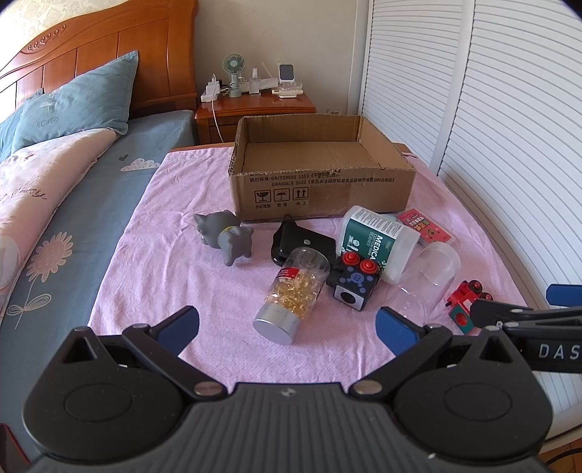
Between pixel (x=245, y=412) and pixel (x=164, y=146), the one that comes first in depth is pixel (x=245, y=412).
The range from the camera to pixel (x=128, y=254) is 32 cm.
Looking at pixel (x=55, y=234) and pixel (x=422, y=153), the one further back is pixel (x=422, y=153).
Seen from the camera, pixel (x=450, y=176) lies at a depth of 66 cm.
